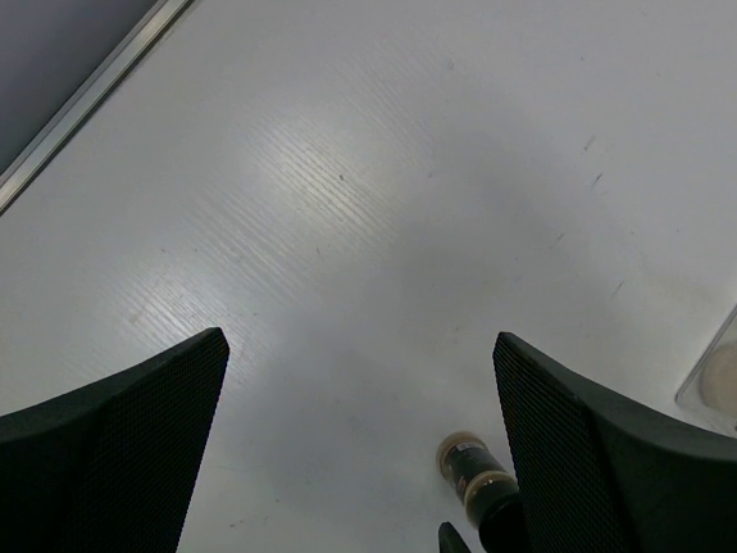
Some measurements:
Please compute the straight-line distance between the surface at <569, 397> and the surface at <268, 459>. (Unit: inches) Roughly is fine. 12 inches.
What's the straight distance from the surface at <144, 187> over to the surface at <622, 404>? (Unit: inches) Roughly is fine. 13 inches.
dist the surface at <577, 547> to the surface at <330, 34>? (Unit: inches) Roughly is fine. 14 inches.
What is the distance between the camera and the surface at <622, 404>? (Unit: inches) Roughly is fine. 4 inches.
